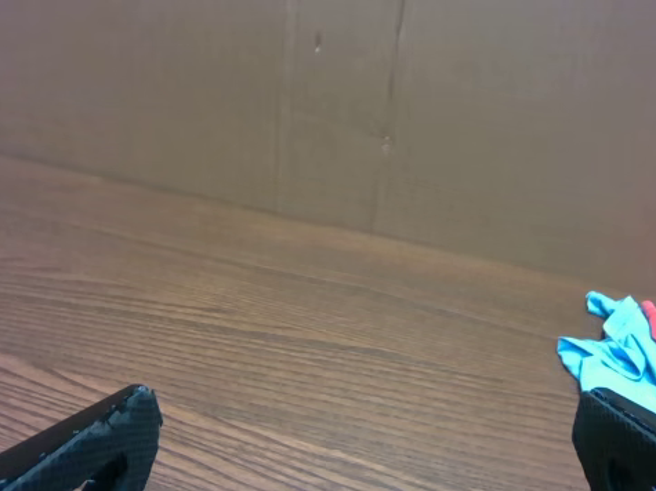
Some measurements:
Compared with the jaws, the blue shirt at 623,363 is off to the right.
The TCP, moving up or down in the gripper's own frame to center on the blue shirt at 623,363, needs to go 0.207m down.
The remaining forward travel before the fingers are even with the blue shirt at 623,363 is 0.270m.
